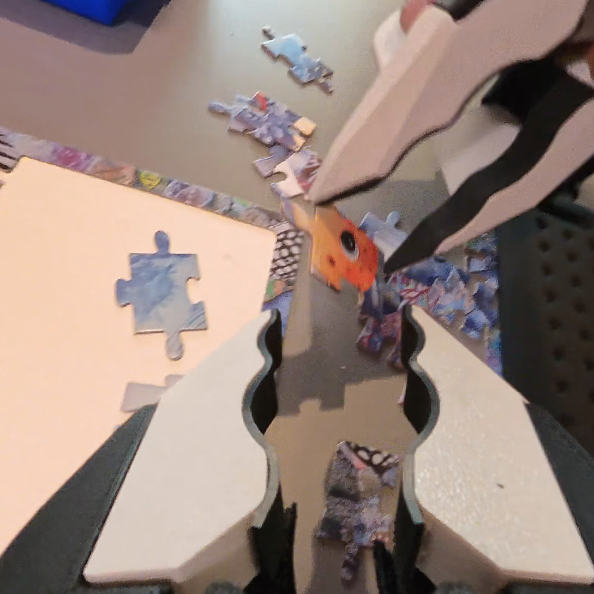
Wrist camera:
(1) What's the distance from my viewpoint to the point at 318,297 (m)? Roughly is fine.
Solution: In this image, the depth of the point at 318,297 is roughly 0.26 m.
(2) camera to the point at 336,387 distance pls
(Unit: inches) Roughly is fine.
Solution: Measured from the camera, the point at 336,387 is 9 in away.
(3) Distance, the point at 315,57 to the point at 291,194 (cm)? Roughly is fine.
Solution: Between the point at 315,57 and the point at 291,194, the distance is 15 cm.
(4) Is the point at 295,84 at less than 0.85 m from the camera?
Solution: yes
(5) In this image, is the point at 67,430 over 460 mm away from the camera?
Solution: no
